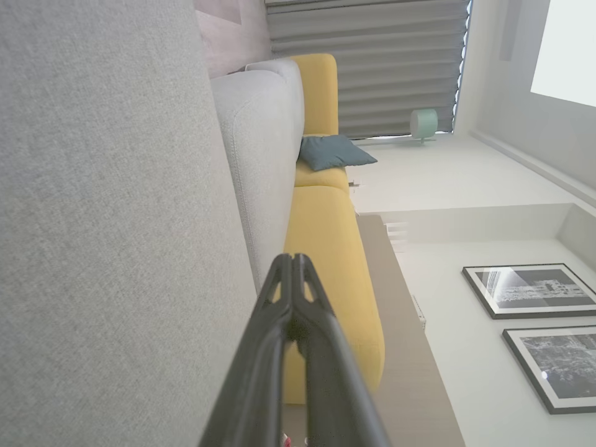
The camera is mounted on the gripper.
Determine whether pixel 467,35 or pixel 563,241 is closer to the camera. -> pixel 563,241
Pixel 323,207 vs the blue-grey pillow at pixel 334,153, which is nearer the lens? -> pixel 323,207
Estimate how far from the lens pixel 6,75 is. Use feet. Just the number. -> 0.4
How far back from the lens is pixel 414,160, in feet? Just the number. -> 9.9
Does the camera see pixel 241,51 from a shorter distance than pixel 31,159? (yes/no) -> No
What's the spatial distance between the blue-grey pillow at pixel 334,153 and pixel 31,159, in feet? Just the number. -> 6.5
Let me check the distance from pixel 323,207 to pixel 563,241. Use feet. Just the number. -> 5.7
